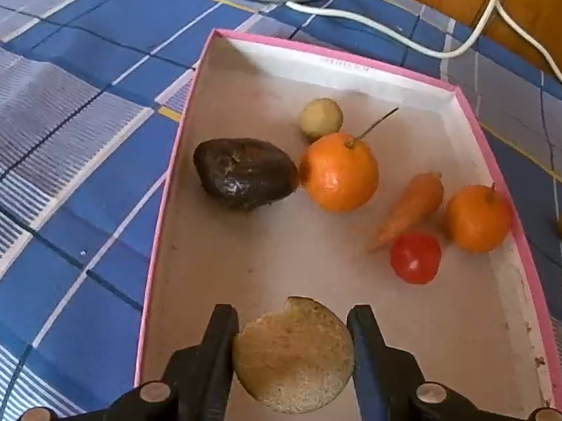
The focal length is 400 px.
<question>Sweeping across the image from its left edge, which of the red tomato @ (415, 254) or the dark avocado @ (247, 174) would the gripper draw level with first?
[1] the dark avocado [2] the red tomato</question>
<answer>[1]</answer>
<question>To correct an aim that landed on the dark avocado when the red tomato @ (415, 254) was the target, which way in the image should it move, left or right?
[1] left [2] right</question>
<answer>[2]</answer>
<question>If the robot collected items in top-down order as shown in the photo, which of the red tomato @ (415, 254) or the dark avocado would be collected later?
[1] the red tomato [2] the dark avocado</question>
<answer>[1]</answer>
